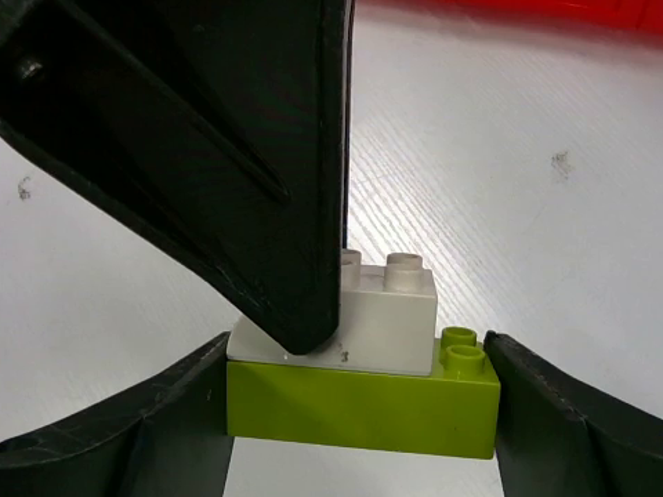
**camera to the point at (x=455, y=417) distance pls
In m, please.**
about 0.119 metres

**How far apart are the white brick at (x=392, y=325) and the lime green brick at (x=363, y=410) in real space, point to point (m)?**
about 0.021 metres

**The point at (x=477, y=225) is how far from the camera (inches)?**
about 13.4 inches

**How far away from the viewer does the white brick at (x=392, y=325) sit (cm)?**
about 12.0 centimetres

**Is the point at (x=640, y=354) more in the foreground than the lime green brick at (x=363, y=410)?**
no

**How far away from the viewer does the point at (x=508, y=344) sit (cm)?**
about 12.8 centimetres

